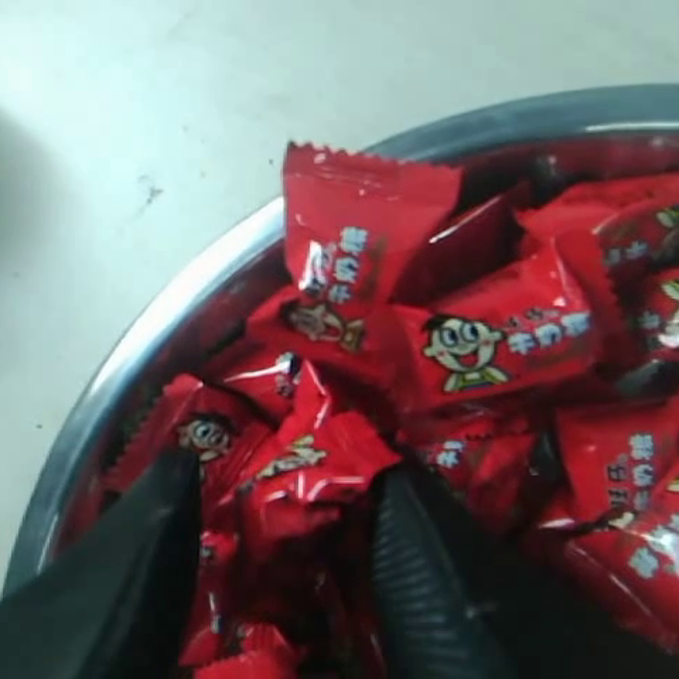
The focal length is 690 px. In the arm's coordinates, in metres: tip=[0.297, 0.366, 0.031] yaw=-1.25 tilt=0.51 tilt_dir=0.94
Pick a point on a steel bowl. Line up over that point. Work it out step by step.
Steel bowl: pixel (556, 140)
Going straight down, the gripper lands at: (299, 485)
Error right in the image ≈ 0.045 m
Error up in the image ≈ 0.063 m
Image right, in the arm's axes = (cos(yaw), sin(yaw)) = (cos(-1.25), sin(-1.25)) = (0.315, -0.949)
Image up, in the arm's axes = (-sin(yaw), cos(yaw)) = (0.949, 0.315)
Move = error right * image right + error up * image up = 0.045 * (0.315, -0.949) + 0.063 * (0.949, 0.315) = (0.074, -0.023) m
Goal = tip + move = (0.297, 0.366) + (0.074, -0.023) = (0.371, 0.343) m
Distance to move = sqrt(0.074^2 + (-0.023)^2) = 0.077 m
Lined up before the move (within 0.02 m)? 0.077 >= 0.02, so no
